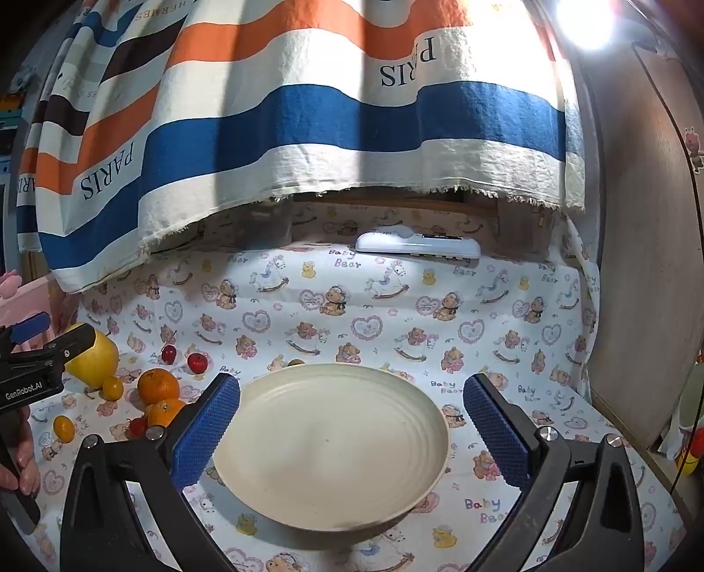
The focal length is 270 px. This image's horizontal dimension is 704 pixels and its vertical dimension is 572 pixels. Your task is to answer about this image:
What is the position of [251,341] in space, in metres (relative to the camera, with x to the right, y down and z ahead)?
(-0.128, 0.056, 0.323)

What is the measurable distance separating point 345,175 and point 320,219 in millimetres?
146

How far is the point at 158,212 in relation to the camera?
0.647 ft

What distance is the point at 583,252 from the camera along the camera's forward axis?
0.265 m

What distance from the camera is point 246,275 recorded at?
0.970ft

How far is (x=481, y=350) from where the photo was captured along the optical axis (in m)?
0.312

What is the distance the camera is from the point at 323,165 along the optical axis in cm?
22.8

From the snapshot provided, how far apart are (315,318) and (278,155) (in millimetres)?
181

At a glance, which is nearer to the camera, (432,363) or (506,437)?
(506,437)

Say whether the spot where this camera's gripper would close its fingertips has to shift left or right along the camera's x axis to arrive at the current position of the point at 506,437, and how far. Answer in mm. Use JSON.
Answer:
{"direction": "right", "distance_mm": 47}

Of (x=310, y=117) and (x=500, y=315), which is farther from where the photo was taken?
(x=500, y=315)

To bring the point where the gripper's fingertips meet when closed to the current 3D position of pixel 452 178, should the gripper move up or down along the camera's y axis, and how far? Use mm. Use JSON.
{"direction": "up", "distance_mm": 147}

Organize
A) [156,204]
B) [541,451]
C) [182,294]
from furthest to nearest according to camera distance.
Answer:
1. [182,294]
2. [156,204]
3. [541,451]

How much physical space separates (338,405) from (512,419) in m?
0.201

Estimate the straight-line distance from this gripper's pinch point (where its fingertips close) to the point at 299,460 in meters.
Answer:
0.116

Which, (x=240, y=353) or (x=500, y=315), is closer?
(x=500, y=315)

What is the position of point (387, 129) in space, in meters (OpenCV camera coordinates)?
(0.044, -0.208, 0.286)

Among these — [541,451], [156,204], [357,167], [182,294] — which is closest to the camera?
[541,451]

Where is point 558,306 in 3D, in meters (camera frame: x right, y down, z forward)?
(0.280, 0.013, 0.290)

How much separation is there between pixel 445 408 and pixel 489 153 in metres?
0.254

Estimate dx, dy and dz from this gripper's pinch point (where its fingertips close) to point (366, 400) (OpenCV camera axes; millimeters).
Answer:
(13, 65, 123)

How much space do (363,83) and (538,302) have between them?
1.159 ft

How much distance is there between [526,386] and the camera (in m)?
0.295

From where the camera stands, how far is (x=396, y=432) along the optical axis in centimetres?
21.6

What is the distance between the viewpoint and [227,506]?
0.134m

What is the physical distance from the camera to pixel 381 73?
25.8cm

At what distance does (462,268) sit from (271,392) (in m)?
0.243
